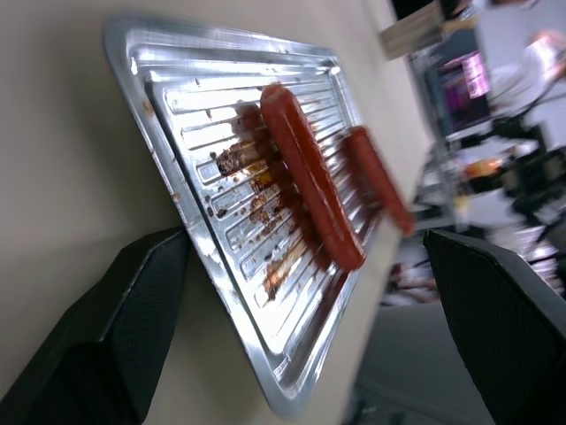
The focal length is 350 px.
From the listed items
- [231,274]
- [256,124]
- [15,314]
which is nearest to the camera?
[15,314]

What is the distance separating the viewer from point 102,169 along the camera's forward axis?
0.086 m

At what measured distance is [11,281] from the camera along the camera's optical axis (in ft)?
0.223

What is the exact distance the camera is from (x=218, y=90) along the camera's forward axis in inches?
5.00

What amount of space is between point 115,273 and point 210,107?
2.92 inches

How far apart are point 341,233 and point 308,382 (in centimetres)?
6.5

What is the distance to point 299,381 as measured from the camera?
0.111m

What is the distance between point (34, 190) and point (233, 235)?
5.6 centimetres

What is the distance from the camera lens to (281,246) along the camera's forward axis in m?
0.139

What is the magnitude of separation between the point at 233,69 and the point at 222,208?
6.0 centimetres

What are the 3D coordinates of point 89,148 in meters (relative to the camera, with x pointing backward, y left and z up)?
(-0.084, 0.047, 0.016)

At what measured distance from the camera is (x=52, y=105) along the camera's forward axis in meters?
0.079

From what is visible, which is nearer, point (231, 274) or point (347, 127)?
point (231, 274)

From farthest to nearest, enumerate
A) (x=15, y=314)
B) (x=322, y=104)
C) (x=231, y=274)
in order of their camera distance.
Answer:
(x=322, y=104)
(x=231, y=274)
(x=15, y=314)

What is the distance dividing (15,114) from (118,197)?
27 mm

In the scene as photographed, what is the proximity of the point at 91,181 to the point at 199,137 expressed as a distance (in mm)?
39

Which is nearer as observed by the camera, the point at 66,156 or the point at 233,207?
the point at 66,156

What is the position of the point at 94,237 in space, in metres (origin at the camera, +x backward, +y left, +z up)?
(-0.081, 0.044, -0.006)

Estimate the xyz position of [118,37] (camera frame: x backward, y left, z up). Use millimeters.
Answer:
(-80, 38, 41)

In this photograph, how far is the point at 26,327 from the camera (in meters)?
0.069

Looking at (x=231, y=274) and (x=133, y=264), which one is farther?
(x=231, y=274)

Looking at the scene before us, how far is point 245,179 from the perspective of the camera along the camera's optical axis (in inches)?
5.03

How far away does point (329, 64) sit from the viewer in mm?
244
